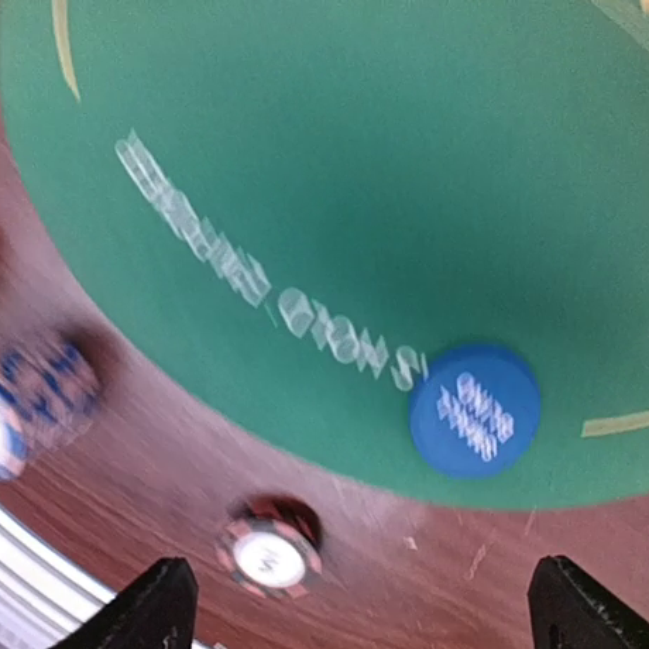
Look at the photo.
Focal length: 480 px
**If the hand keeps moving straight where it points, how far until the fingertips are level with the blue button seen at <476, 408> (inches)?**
Close to 3.0 in.

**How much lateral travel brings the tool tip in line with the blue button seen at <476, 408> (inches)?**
1.6 in to the right, approximately.

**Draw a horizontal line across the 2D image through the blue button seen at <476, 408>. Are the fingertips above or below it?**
In the 2D image, the fingertips are below the blue button seen at <476, 408>.

